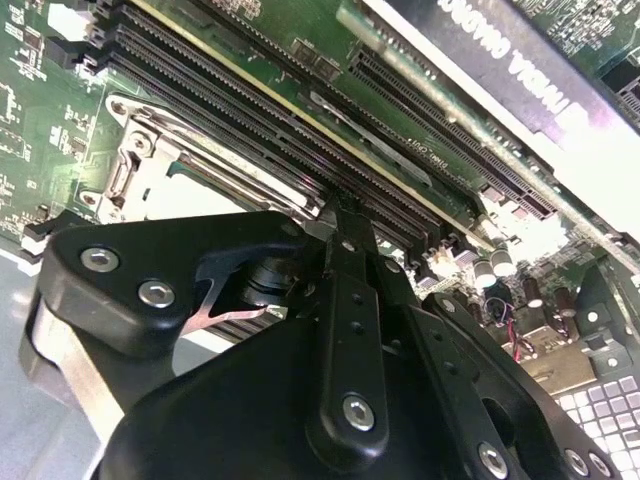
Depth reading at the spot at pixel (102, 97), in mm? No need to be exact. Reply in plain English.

Around 144 mm.

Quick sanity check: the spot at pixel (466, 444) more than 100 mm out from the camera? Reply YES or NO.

NO

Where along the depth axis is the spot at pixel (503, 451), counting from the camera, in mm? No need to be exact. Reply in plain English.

About 67 mm from the camera.

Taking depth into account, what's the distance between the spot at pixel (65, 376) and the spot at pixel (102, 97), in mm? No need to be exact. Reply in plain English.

The distance is about 111 mm.

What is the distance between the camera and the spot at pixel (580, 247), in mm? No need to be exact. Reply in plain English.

Roughly 160 mm.

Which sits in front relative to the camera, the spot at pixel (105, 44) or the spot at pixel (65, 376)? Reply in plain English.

The spot at pixel (65, 376) is closest.

